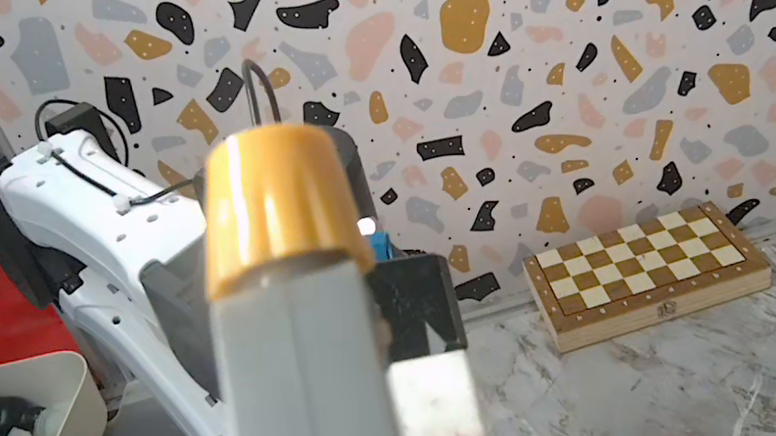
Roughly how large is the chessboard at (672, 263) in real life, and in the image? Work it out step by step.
Physical span ≈ 24.1 cm
Opposite edges: (541, 305), (748, 240)
Span in pixels = sqrt((748 - 541)^2 + (305 - 240)^2) = 217 px
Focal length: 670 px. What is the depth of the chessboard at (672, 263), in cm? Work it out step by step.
Distance = focal length * physical span / span in pixels = 670 * 24.1 / 217 = 74.4 cm
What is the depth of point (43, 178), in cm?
37.9
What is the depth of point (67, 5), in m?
0.618
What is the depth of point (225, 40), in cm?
65.9
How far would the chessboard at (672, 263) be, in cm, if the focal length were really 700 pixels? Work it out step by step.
Distance = focal length * physical span / span in pixels = 700 * 24.1 / 217 = 77.7 cm
